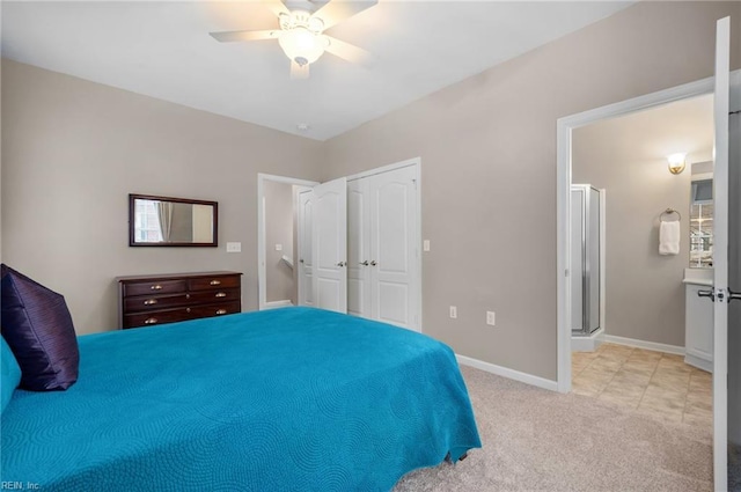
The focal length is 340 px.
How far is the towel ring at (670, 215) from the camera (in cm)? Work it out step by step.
Opposite edges: (659, 216), (681, 216)
Real size: about 23.4 cm
Apparent size = 681 - 659 = 22 px
Distance from the camera = focal length * real size / apparent size = 340 * 23.4 / 22 = 361.6 cm
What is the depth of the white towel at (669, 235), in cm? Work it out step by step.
Opposite edges: (669, 221), (669, 255)
Real size: about 35.7 cm
Apparent size = 255 - 221 = 34 px
Distance from the camera = focal length * real size / apparent size = 340 * 35.7 / 34 = 357.0 cm
